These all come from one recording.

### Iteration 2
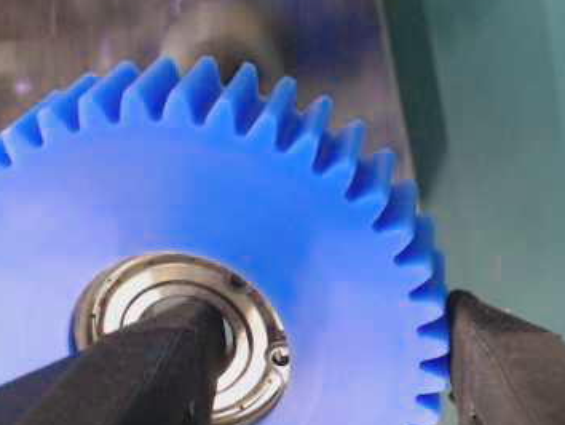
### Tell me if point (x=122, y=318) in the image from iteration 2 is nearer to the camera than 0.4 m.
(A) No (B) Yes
(B) Yes


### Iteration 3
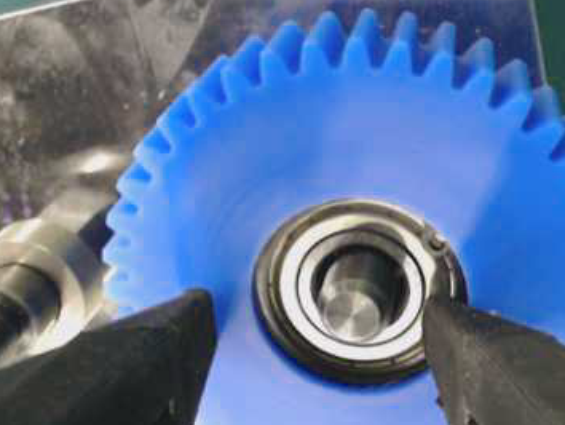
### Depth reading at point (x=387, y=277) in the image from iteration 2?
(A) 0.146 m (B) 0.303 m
(A) 0.146 m

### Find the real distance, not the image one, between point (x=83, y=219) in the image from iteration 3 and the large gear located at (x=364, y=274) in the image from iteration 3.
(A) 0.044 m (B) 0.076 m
(B) 0.076 m

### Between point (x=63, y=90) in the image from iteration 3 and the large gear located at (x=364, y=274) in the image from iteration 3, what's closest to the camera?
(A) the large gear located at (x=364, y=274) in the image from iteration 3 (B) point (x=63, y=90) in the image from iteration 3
(A) the large gear located at (x=364, y=274) in the image from iteration 3

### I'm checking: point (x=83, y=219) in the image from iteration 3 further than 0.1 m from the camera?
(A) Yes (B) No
(A) Yes

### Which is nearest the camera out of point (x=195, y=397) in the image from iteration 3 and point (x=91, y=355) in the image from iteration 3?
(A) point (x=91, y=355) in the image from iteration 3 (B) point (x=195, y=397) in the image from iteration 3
(A) point (x=91, y=355) in the image from iteration 3

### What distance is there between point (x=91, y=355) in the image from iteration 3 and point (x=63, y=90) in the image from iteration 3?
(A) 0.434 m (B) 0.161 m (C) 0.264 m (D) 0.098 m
(D) 0.098 m

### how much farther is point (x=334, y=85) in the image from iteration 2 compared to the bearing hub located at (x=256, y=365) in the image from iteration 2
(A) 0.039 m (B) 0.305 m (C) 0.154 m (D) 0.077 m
(D) 0.077 m

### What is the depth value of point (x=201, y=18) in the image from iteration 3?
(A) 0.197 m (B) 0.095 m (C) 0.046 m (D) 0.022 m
(A) 0.197 m

